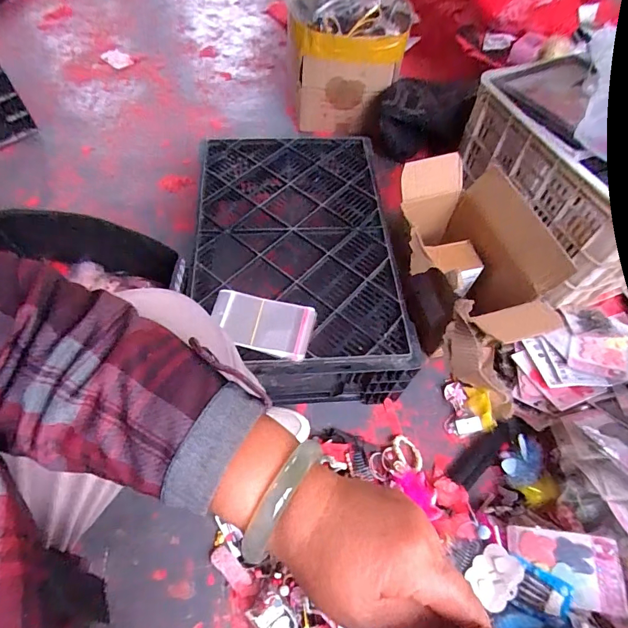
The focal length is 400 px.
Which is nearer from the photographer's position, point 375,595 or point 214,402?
point 375,595

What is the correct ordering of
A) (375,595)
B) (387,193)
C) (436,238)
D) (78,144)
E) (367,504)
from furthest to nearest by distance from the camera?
1. (78,144)
2. (387,193)
3. (436,238)
4. (367,504)
5. (375,595)

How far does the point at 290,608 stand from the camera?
0.599 meters

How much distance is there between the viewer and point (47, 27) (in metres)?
1.698

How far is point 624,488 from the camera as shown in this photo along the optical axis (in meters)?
0.583

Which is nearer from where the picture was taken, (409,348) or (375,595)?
(375,595)

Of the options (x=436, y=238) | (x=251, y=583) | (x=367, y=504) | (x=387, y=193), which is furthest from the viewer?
(x=387, y=193)

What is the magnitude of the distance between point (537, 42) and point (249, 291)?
1099 mm

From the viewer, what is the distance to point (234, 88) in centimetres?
132.7

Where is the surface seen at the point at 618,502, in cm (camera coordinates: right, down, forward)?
(43.9, 27.1, 57.8)

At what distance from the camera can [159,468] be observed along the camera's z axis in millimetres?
226

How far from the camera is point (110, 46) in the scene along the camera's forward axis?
1.589m

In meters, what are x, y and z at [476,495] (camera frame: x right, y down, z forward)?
(0.289, 0.323, 0.716)

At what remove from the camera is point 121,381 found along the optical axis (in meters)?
0.233

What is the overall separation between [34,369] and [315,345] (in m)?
0.460

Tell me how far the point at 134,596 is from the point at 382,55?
1250mm

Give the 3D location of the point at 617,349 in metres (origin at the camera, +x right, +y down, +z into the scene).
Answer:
(0.594, 0.069, 0.785)

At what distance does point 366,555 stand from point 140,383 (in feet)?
0.505

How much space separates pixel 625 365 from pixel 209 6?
1896mm

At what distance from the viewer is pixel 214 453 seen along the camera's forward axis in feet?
0.730

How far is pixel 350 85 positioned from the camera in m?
1.094

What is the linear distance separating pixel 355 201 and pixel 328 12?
1.857 ft

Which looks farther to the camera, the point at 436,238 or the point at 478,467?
the point at 436,238
